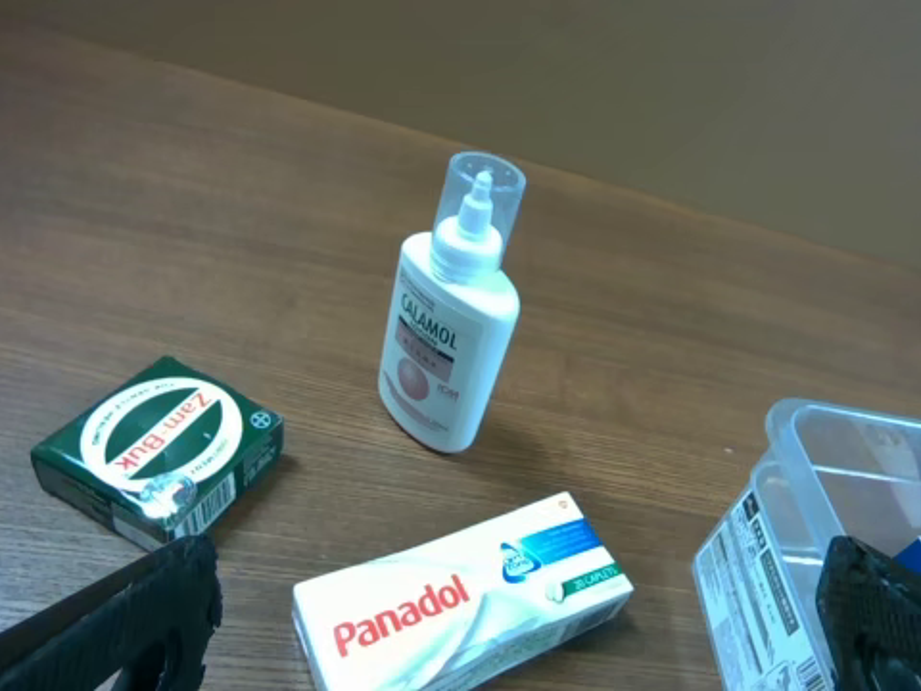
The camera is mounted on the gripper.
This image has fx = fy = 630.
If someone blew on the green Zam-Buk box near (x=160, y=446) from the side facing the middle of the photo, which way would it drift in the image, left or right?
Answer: left
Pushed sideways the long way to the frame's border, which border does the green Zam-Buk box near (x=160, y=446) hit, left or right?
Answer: right
